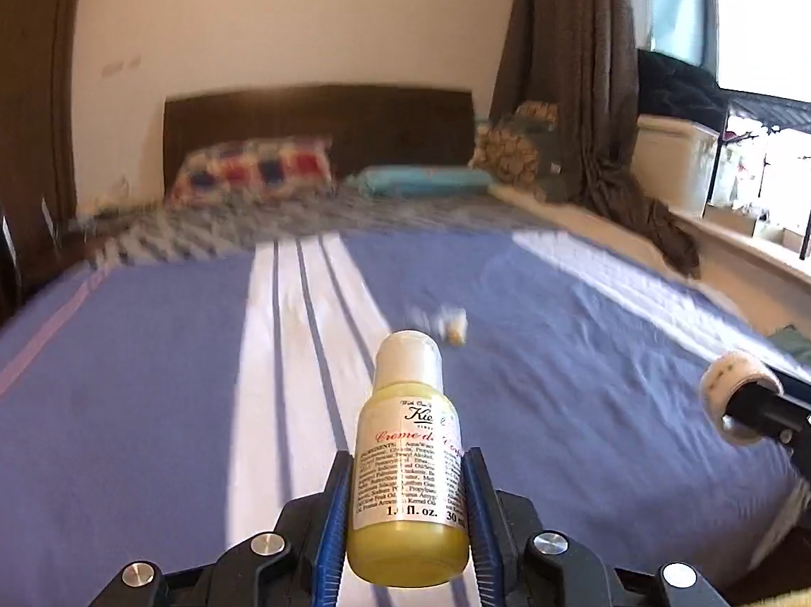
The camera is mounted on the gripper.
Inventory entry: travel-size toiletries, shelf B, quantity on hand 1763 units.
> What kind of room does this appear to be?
A bedroom
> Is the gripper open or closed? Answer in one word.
Closed
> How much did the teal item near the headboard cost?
I can't tell its price from the photo.
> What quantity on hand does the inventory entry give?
The entry gives a quantity on hand of 1763 units.
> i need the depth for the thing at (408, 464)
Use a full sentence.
Along the camera's viewing axis, the thing at (408, 464) is 102 mm out.
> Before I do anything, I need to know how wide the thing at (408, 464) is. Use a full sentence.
The span of the thing at (408, 464) from edge to edge is 28 mm.
